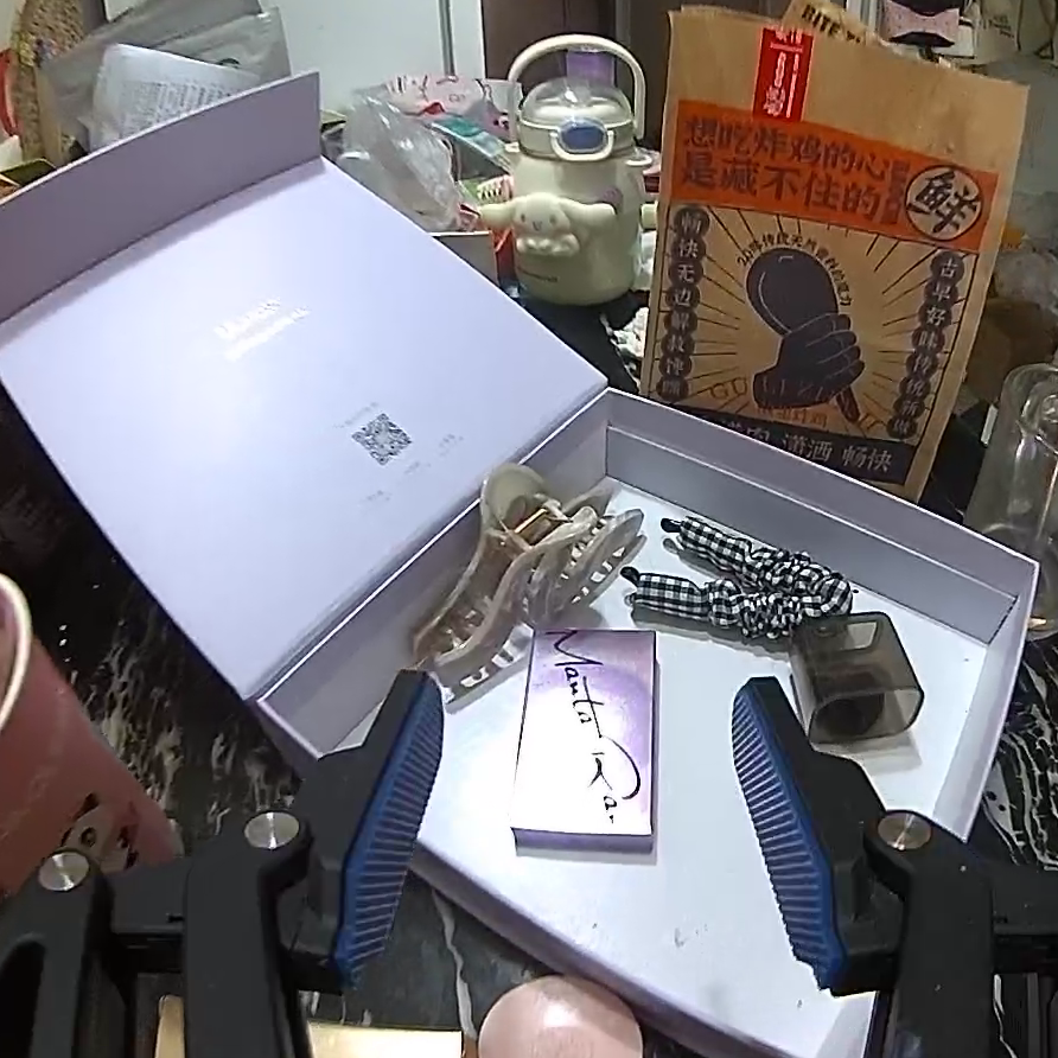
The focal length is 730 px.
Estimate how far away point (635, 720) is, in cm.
26.4
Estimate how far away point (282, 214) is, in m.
0.337
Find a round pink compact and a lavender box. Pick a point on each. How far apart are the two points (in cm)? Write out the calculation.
Round pink compact: at (560, 1050), depth ≈ 17.3 cm
Lavender box: at (586, 739), depth ≈ 25.8 cm
Gap across the image ≈ 7.7 cm
Depth gap = 25.8 - 17.3 = 8.5 cm
Total distance = √(gap across the image² + depth gap²) = √(7.7² + 8.5²) = 11.5 cm
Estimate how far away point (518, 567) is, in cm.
28.1
